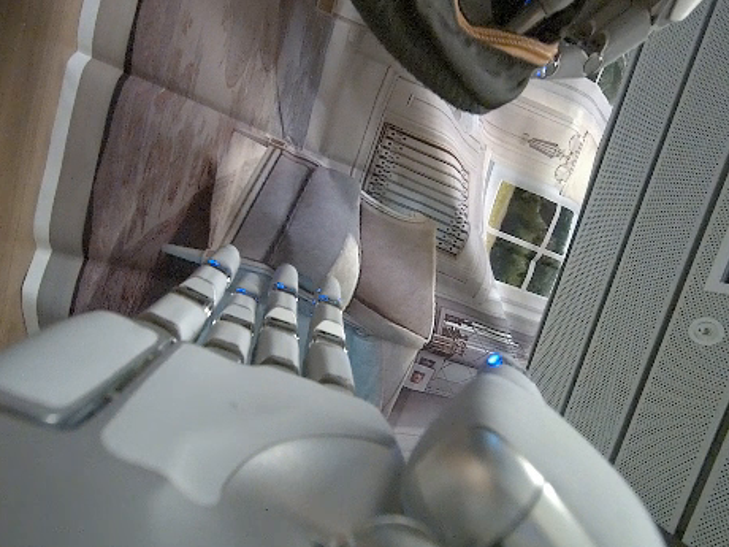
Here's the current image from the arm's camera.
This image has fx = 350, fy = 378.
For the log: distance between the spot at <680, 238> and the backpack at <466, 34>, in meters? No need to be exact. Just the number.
1.33
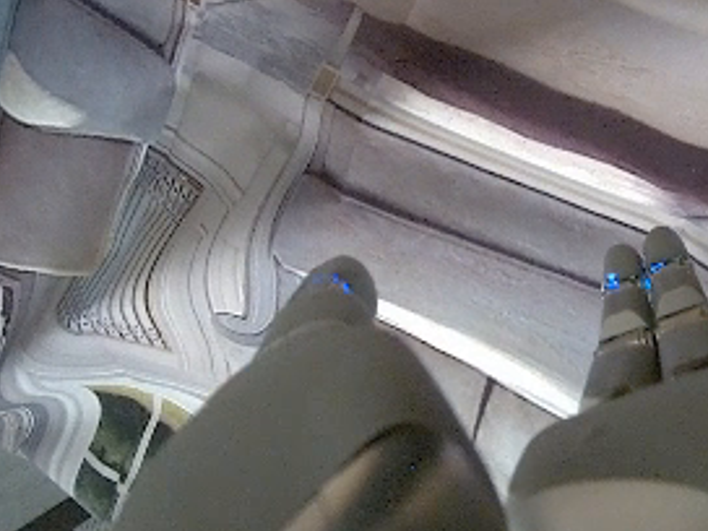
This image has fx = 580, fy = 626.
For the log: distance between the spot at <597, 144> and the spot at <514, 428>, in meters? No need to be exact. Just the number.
0.25
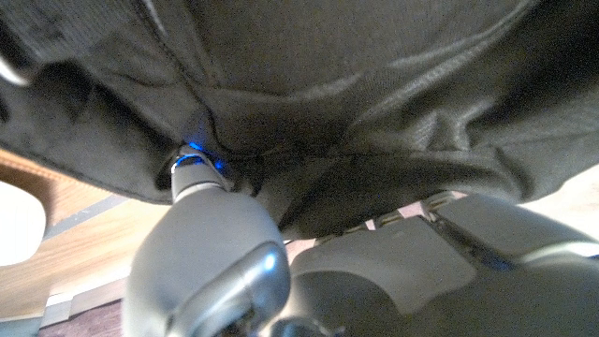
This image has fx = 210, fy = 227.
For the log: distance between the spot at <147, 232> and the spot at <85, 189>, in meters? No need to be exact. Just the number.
0.14
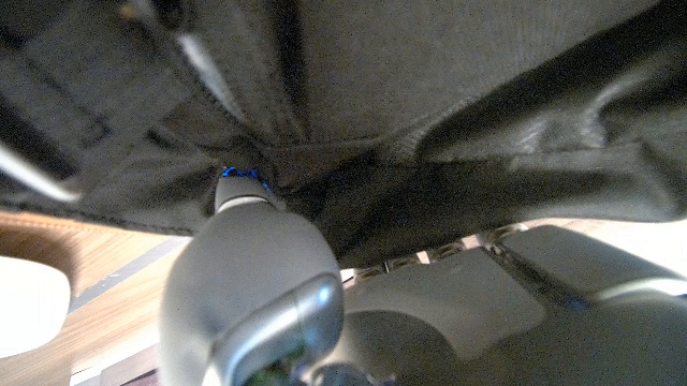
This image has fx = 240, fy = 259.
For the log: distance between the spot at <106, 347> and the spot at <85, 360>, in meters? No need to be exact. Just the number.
0.04
